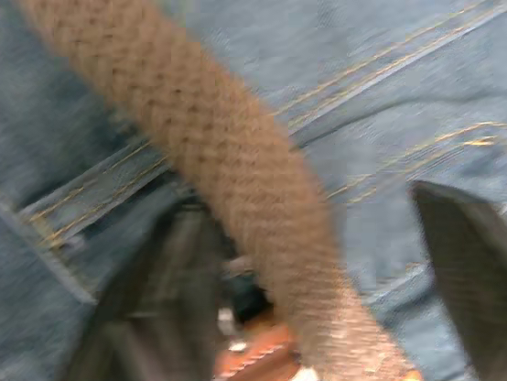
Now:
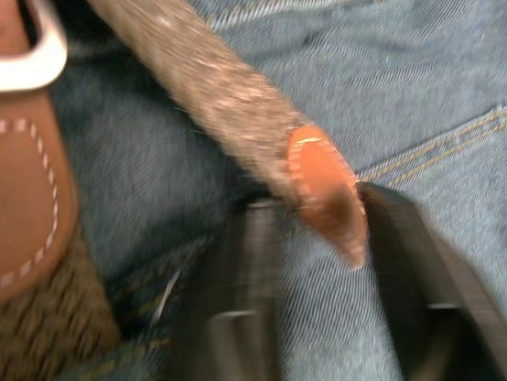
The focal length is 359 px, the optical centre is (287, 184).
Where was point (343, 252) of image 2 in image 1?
out of view
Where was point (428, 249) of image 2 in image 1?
on the gripper
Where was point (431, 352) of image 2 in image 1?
on the gripper
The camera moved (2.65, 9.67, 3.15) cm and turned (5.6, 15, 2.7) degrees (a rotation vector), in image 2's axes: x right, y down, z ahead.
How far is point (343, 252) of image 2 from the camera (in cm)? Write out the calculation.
Same point in image 1: out of view, so can't triangulate
Depth by eye ~ 9.3 cm
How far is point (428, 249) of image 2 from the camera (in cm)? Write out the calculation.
Same point in image 1: it moves with the camera, so can't triangulate
Depth by eye ~ 6.9 cm
